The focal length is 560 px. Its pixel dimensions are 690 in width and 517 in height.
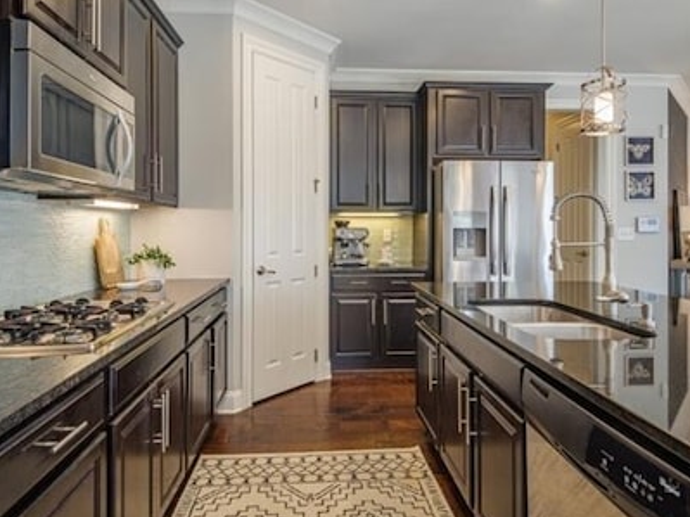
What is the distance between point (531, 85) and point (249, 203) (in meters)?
3.01

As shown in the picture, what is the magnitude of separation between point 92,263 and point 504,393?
2298 mm

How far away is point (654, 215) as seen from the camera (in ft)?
18.4

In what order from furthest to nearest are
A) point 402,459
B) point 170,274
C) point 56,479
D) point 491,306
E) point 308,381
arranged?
point 308,381, point 170,274, point 402,459, point 491,306, point 56,479

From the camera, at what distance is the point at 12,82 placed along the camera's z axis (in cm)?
143

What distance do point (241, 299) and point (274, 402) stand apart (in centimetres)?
79

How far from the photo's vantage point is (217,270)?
376 centimetres

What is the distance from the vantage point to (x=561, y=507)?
1368mm

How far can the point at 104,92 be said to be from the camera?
202 cm

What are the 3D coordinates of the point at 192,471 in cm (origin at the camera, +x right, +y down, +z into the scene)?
(-77, 106, 286)

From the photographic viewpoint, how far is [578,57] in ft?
16.2

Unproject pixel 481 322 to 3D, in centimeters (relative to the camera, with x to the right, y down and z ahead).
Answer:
(48, 22, 198)

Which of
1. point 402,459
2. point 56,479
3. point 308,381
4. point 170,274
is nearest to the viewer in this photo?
point 56,479

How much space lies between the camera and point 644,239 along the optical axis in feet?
18.5

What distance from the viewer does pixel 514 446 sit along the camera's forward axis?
1.70m

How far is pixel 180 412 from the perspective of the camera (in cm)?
247

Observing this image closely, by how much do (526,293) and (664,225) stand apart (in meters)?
3.68

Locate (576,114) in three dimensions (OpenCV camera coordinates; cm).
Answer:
(241, -150, 575)

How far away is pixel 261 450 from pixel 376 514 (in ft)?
3.01

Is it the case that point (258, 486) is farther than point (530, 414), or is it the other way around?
point (258, 486)

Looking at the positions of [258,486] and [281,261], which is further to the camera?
[281,261]

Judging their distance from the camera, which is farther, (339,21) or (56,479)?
(339,21)

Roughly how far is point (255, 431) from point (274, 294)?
1002 mm
